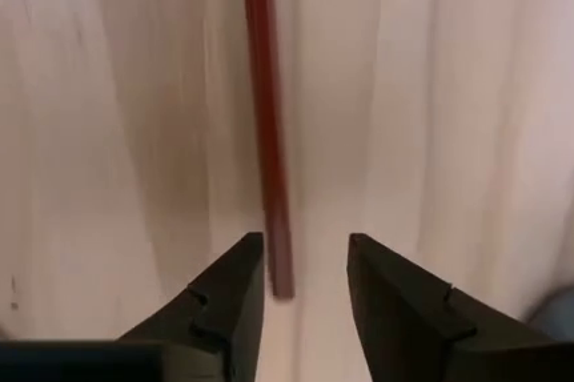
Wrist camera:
Verify: TCP axis passes within 0.66 inches of the thin red pencil at (267, 93).
(a) No
(b) Yes

a

Tell me the distance between the camera and the thin red pencil at (267, 93).
(a) 21 inches
(b) 4 inches
(c) 2 inches
(d) 10 inches

b

